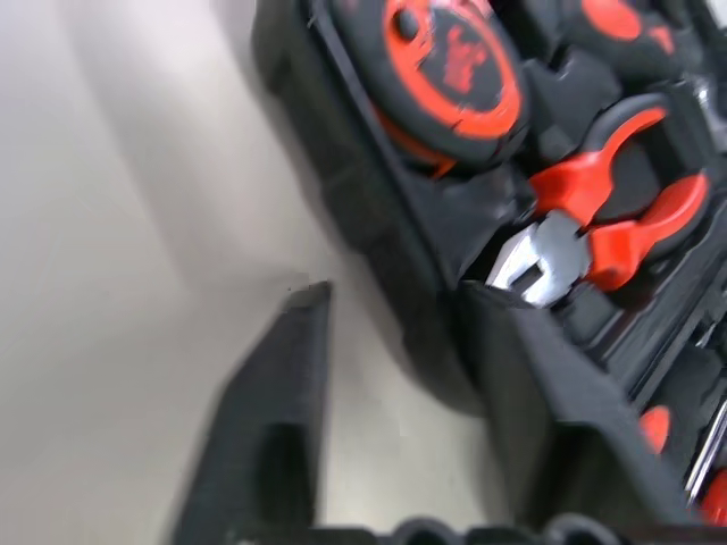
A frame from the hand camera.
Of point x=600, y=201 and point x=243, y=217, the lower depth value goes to point x=243, y=217.
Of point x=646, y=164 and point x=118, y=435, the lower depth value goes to point x=118, y=435.
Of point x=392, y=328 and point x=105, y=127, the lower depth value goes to point x=105, y=127.
